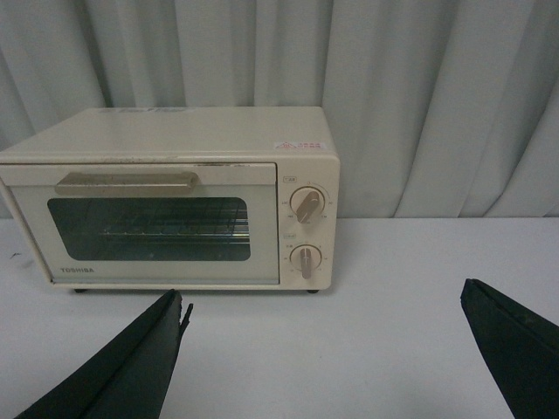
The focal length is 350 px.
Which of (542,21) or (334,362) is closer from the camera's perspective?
(334,362)

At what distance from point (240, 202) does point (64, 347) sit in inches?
10.39

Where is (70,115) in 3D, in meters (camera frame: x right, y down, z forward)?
(-0.314, -0.147, 0.517)

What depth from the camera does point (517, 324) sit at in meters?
0.078

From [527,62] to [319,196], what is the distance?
36.0cm

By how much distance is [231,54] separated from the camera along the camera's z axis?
470 millimetres

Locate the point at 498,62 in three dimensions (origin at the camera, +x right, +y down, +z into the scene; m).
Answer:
(0.282, -0.196, 0.445)

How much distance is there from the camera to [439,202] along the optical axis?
23.35 inches

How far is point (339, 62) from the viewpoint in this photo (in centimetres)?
47.0

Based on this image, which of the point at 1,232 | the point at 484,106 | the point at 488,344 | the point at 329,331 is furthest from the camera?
the point at 1,232

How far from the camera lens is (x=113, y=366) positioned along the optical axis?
2.74 inches

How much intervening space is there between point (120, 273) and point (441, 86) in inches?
19.26

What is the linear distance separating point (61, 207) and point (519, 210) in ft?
2.291

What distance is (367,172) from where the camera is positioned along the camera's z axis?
0.573 metres

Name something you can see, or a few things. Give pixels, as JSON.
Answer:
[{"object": "oven", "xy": [174, 195]}]

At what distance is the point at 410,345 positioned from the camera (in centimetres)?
39.4

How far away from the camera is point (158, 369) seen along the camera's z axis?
0.084m

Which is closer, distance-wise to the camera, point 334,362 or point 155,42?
point 334,362
